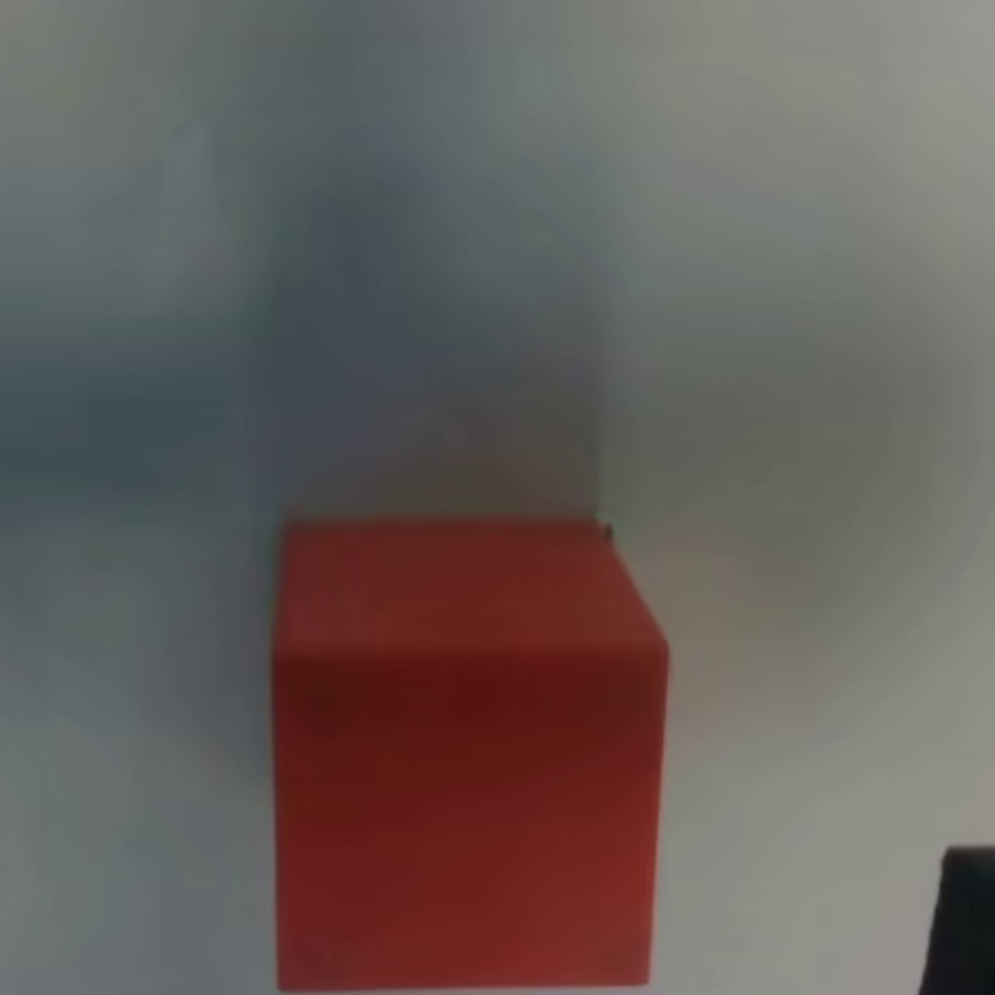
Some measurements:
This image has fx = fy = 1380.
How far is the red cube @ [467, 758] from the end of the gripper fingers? 1.0 in
